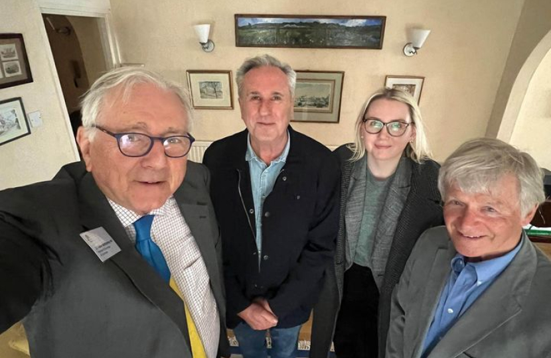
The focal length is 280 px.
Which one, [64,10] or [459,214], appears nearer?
[459,214]

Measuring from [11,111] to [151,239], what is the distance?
2.14m

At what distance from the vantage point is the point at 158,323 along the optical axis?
2.50 ft

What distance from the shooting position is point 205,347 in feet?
3.36

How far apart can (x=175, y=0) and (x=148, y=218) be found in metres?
3.28

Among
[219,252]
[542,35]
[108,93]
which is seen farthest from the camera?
[542,35]

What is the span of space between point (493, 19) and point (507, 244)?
129 inches

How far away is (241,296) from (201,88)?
113 inches

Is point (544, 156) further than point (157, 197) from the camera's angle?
Yes

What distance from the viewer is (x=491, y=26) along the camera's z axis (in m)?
3.05

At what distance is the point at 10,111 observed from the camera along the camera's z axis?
2.10m

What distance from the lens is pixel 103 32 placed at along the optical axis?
3.30 m

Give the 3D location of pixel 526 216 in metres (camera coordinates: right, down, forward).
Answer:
(0.80, 0.12, 0.90)

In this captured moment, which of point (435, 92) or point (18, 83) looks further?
point (435, 92)

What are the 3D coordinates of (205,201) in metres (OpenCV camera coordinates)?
(-0.28, 0.09, 1.11)

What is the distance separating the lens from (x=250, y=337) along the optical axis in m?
1.58

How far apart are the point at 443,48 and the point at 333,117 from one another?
4.63 ft

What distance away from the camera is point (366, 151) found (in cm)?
143

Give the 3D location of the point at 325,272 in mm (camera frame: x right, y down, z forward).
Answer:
(266, 498, 1490)

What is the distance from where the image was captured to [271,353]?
1.78 metres

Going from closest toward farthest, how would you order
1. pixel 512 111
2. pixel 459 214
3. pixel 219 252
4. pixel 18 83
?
pixel 459 214, pixel 219 252, pixel 18 83, pixel 512 111

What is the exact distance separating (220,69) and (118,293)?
10.6ft

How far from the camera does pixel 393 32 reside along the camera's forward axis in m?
3.16
